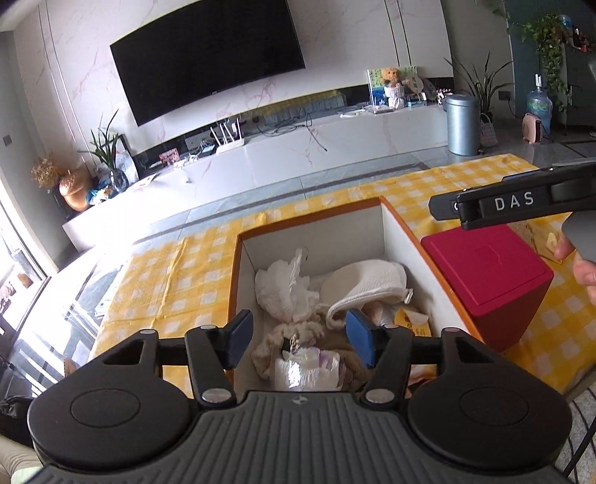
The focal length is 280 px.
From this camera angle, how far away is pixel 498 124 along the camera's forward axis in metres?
1.84

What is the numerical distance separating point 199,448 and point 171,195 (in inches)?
74.49

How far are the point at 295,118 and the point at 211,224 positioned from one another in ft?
2.99

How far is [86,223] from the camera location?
1699 millimetres

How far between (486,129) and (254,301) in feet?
6.45

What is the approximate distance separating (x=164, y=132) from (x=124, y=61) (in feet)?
2.05

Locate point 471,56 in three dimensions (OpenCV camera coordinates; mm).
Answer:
(1345, -1504, 1462)

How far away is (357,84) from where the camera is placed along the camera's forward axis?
1.62m

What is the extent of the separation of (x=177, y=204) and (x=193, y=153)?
365mm

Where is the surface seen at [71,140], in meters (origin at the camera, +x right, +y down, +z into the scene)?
(-1.800, -0.856, 1.524)

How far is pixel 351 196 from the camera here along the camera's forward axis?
599 millimetres

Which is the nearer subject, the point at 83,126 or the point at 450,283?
the point at 450,283

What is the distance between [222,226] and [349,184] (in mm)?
1019

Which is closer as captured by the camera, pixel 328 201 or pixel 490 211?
pixel 490 211

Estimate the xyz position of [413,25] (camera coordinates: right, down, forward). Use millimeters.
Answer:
(798, -1557, 1343)

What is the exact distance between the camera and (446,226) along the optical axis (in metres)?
0.45

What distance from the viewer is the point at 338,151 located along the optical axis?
1656 mm

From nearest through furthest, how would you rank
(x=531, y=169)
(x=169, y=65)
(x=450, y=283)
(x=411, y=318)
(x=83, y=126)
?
(x=450, y=283) < (x=411, y=318) < (x=531, y=169) < (x=169, y=65) < (x=83, y=126)

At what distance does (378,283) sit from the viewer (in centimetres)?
29.2

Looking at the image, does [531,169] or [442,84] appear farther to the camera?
[442,84]

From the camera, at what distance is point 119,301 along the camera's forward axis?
50.8cm

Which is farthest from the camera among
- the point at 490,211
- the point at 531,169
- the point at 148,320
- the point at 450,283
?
the point at 531,169

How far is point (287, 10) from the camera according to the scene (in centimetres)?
120.1
